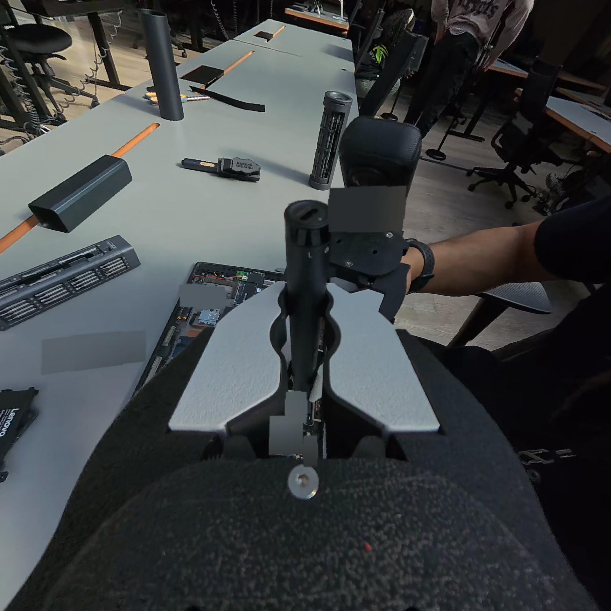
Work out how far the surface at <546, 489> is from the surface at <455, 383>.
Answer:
Just about 31.3cm.
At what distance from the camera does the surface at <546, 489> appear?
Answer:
That's 25.5cm.
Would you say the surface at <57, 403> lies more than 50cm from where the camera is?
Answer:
No.
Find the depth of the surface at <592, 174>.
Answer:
About 165.0cm from the camera.
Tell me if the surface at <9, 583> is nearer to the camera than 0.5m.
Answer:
Yes.
